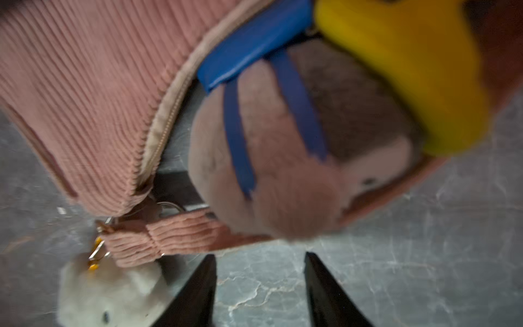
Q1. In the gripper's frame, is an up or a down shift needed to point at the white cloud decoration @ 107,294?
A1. Down.

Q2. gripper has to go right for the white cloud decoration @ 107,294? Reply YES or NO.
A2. NO.

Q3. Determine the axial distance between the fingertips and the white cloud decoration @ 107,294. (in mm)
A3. Approx. 7 mm.

